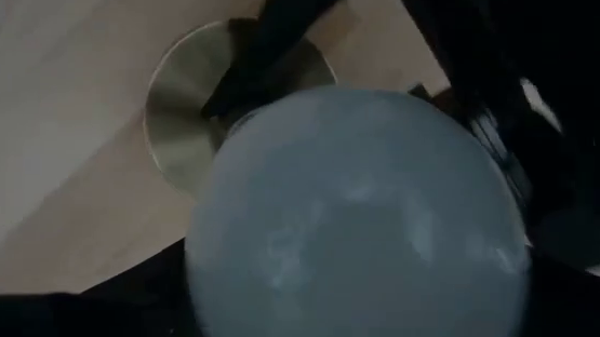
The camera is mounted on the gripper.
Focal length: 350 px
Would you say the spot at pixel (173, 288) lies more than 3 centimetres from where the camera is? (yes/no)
yes
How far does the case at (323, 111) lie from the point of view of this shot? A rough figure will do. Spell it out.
not visible
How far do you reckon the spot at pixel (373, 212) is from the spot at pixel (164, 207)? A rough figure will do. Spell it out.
sixteen centimetres
